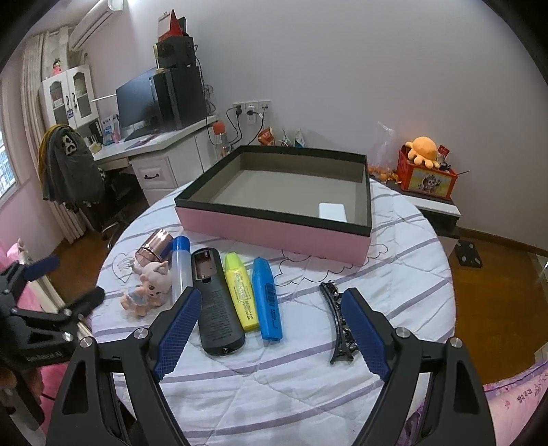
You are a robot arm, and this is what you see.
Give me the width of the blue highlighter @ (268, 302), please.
My estimate is 2.3 cm.
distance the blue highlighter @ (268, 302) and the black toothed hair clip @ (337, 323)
7.2 cm
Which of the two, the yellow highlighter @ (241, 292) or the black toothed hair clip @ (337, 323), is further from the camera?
The yellow highlighter is more distant.
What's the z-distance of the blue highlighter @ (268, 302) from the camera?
The depth is 20.5 cm.
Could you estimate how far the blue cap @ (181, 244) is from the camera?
That's 25.7 cm.
